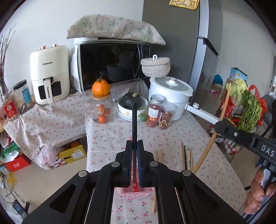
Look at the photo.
Q: Pixel (96, 32) or the table @ (198, 137), which one's closer?
A: Pixel (96, 32)
Q: What is the distance between the camera and pixel (141, 160) in cm?
A: 8.0 centimeters
Q: Say the depth of the black chopstick @ (134, 120). [cm]
A: 13.6 centimeters
Q: Give me the range from the camera to pixel (50, 133). [cm]
A: 43.7 centimeters
Q: i need the depth for pixel (85, 99)
[cm]
A: 55.1 centimeters
Q: Measure pixel (50, 133) to the table @ (198, 137), straight line. [cm]
A: 79.0 centimeters
Q: At what distance from the camera does pixel (130, 54) appear in cm?
A: 54.2 centimeters
